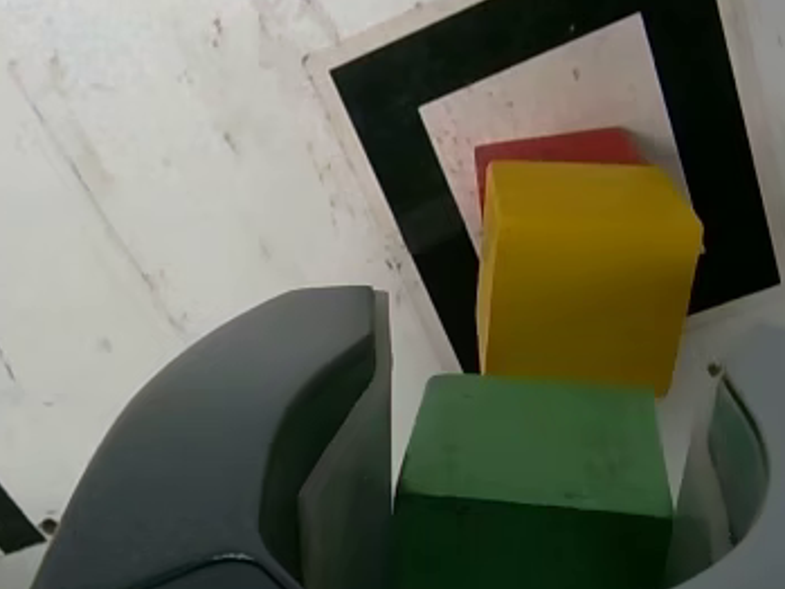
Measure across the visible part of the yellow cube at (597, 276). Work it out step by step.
Physical span ~ 4.2 cm
Edge pixels: (482, 268), (688, 283)
Span in the image = sqrt((688 - 482)**2 + (283 - 268)**2) = 207 px
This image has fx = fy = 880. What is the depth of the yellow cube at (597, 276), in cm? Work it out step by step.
Distance from the camera = focal length * physical span / span in the image = 880 * 4.2 / 207 = 17.9 cm
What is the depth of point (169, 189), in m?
0.258
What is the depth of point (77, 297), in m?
0.278
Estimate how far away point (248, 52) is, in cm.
23.6
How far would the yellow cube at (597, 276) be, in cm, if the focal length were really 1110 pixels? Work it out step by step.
Distance from the camera = focal length * physical span / span in the image = 1110 * 4.2 / 207 = 22.5 cm
